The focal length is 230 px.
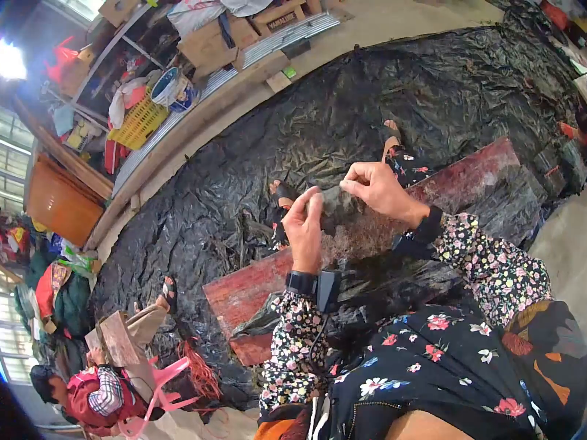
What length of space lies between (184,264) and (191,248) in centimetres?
9.8

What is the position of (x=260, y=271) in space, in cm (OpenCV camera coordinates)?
(-7.5, 11.8, 50.5)

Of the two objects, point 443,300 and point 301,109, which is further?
point 301,109

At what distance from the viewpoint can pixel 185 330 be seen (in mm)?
1055

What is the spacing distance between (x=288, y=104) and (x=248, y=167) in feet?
1.342

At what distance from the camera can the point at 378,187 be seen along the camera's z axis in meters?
0.319

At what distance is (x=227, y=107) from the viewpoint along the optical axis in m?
1.208

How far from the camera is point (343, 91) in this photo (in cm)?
99.6

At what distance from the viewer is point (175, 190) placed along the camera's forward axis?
1295 millimetres

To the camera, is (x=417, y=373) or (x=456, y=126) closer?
(x=417, y=373)

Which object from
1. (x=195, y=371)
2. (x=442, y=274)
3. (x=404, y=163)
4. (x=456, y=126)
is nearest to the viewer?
(x=442, y=274)

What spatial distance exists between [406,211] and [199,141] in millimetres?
1313

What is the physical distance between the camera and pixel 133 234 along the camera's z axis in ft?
4.619

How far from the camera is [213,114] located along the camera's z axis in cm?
123.9

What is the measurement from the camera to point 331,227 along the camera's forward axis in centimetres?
38.2

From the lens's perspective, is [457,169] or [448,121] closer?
[457,169]

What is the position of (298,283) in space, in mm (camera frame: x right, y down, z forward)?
(7, 105, 363)

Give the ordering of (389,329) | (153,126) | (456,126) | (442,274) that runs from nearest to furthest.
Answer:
(389,329)
(442,274)
(456,126)
(153,126)

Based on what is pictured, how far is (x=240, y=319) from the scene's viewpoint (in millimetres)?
512

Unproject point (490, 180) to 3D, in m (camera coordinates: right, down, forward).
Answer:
(0.464, -0.093, 0.376)

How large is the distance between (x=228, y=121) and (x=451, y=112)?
121.7 centimetres

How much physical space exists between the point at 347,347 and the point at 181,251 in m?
1.051

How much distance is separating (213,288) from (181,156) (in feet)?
3.602
